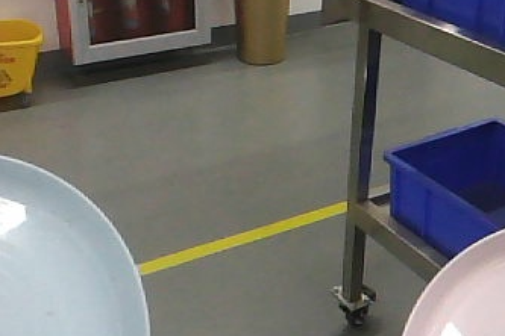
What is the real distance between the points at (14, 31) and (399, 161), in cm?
221.0
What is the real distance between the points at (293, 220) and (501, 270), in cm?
203.5
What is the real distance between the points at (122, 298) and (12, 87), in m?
2.919
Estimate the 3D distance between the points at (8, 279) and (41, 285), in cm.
1.6
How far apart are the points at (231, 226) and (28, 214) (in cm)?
199.9
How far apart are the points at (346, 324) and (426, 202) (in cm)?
51.2
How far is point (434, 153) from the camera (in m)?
1.736
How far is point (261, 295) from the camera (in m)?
2.073
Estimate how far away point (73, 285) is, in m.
0.359
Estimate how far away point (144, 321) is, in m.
0.344
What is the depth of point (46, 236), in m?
0.365
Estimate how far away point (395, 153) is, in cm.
168.3
